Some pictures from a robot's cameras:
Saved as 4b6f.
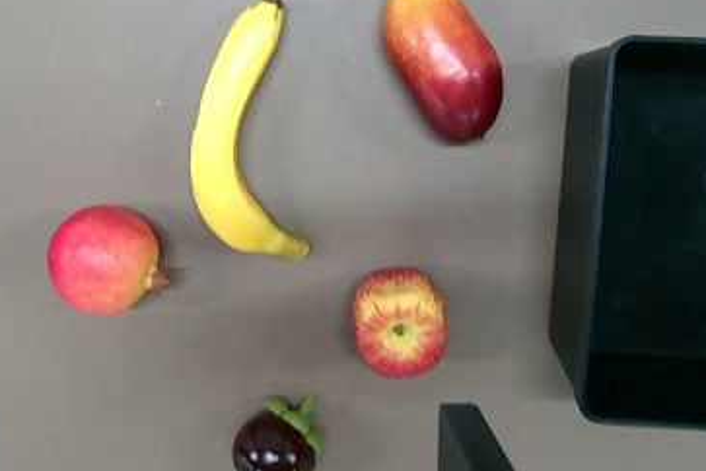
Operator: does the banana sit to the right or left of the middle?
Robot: left
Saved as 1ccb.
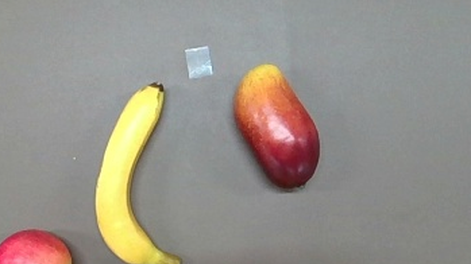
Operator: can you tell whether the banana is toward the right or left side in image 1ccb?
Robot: left
